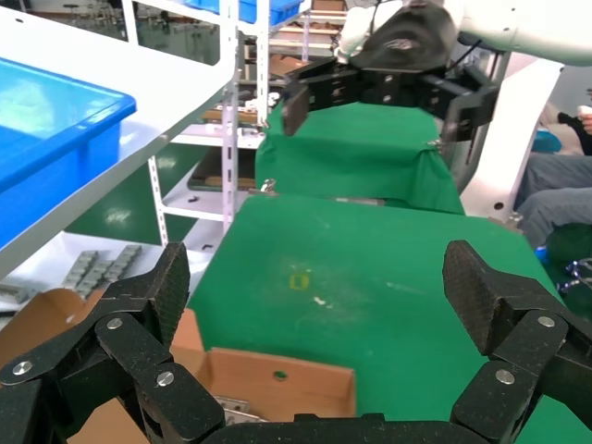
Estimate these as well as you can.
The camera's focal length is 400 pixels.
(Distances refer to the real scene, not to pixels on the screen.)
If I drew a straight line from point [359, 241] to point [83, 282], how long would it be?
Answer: My estimate is 56.2 centimeters.
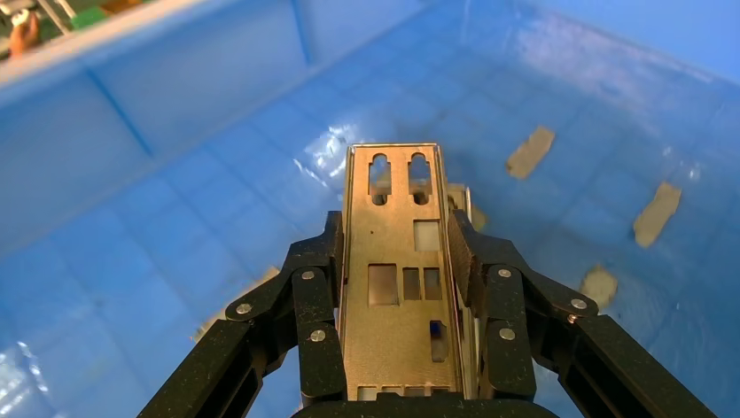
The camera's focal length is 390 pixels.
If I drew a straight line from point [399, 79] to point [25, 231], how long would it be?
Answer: My estimate is 32.5 centimeters.
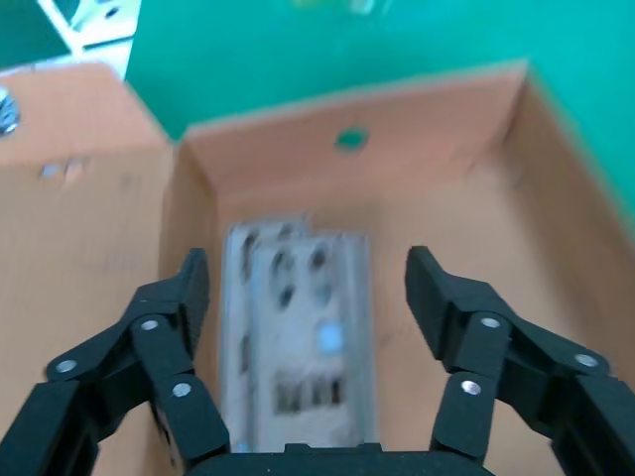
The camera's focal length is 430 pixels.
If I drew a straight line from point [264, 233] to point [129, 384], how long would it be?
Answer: My estimate is 14.0 centimeters.
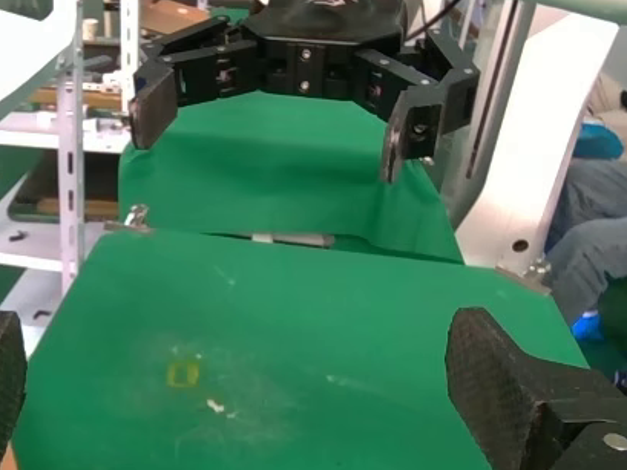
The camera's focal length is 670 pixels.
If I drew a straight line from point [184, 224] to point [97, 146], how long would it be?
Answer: My estimate is 25.5 centimeters.
